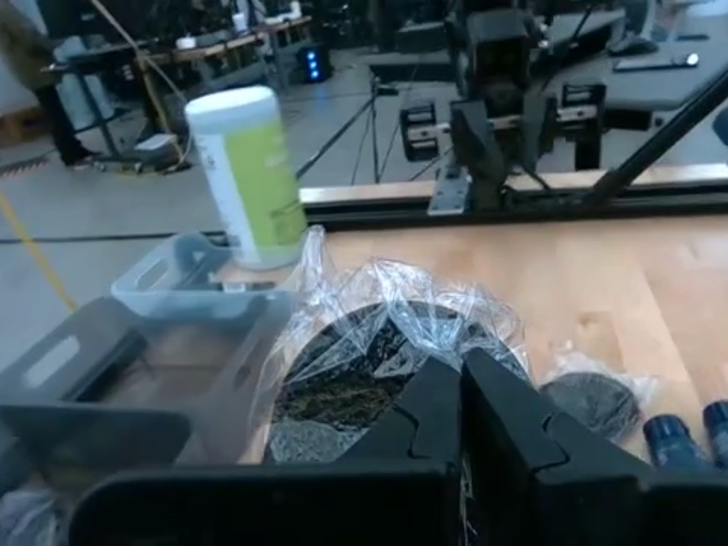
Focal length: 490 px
Prompt: So how far away from us is the surface at (554, 285) in this picture, in centimetres? Format: JSON
Response: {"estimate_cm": 52}

Prompt: Please report the distance between the lens and the surface at (299, 34). Answer in centimetres. Format: JSON
Response: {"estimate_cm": 517}

Prompt: Estimate how far from the lens the surface at (164, 76) is. Answer in centimetres. Format: JSON
Response: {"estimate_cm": 435}

Prompt: what is distance of the surface at (175, 152) to the camera
Answer in centimetres. Format: JSON
Response: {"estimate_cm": 451}

Prompt: How far away from the viewer does the surface at (624, 100) sit, in centimetres? Format: JSON
Response: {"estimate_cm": 87}

